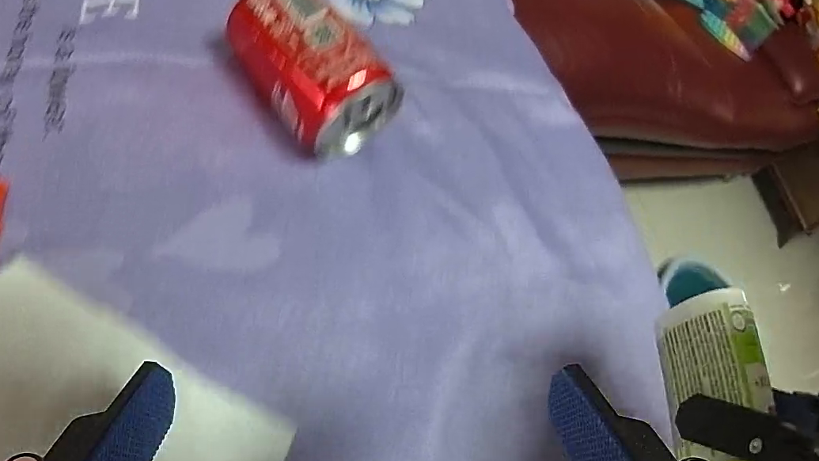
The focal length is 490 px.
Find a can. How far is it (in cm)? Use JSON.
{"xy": [308, 61], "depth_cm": 21.8}
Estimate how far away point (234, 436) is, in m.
0.17
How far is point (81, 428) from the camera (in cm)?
8.0
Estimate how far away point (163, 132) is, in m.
0.22
